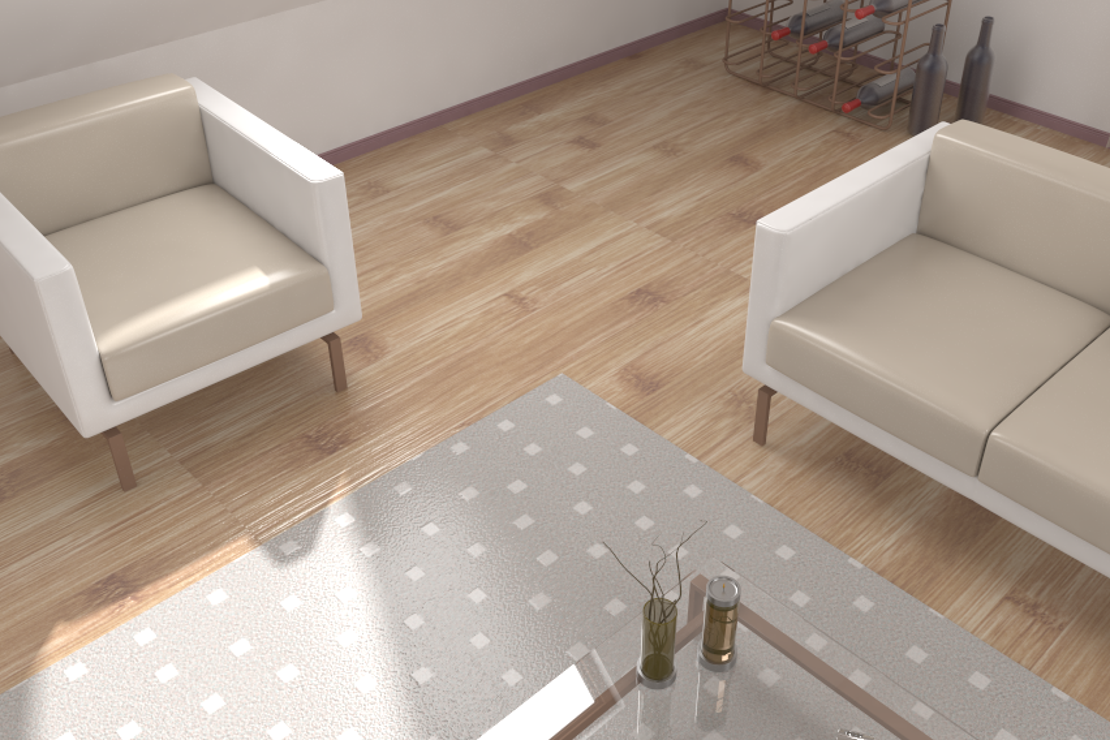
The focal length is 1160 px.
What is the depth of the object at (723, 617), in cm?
212.7
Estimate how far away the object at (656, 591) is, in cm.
204.7
